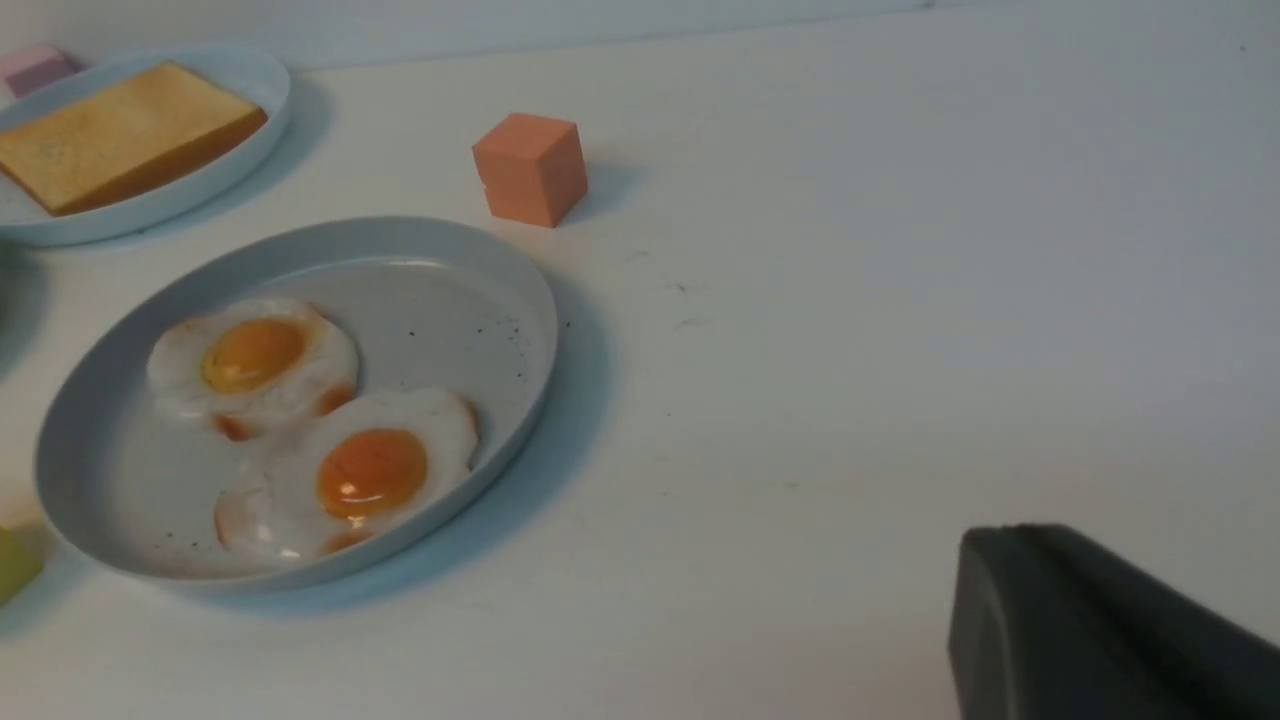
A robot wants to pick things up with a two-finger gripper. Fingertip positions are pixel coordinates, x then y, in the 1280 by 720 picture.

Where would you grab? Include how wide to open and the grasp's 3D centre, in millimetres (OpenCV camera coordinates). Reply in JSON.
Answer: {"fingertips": [[470, 184], [607, 187]], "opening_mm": 67, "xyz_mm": [-57, -89, 425]}

